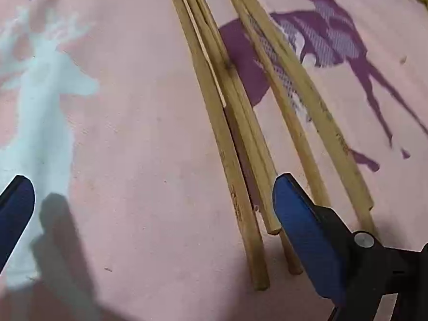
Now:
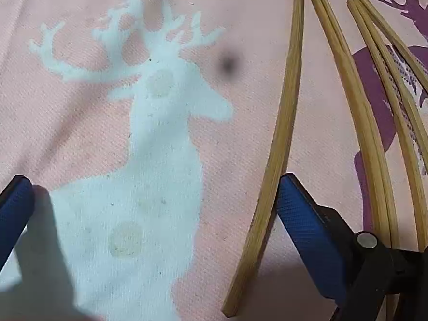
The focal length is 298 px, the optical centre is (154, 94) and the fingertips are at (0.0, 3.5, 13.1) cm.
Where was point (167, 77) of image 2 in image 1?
[46, 67]
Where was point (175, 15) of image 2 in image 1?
[56, 18]
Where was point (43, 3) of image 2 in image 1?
out of view
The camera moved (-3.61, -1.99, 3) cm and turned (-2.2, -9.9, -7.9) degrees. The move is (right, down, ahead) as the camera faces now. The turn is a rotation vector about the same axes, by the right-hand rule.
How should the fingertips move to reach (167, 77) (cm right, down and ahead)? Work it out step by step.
Same point in image 1: (46, 67)
Lens distortion: too large to triangulate
Estimated depth ≈ 13.9 cm
Right of the camera = (x - centre x) × depth / focal length = (167 - 154) × 13.9 / 298 = 0.6 cm
Down from the camera = (y - centre y) × depth / focal length = (77 - 94) × 13.9 / 298 = -0.8 cm
From the fingertips = (right, down, depth) - fingertips = (0.6, -0.8, 13.9) - (0.0, 3.5, 13.1) = (0.6, -4.3, 0.8) cm
Between the fingers? no
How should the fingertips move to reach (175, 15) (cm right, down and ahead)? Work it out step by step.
Same point in image 1: (56, 18)
Lens distortion: too large to triangulate
Estimated depth ≈ 16.2 cm
Right of the camera = (x - centre x) × depth / focal length = (175 - 154) × 16.2 / 298 = 1.1 cm
Down from the camera = (y - centre y) × depth / focal length = (15 - 94) × 16.2 / 298 = -4.3 cm
From the fingertips = (right, down, depth) - fingertips = (1.1, -4.3, 16.2) - (0.0, 3.5, 13.1) = (1.1, -7.8, 3.1) cm
Between the fingers? no
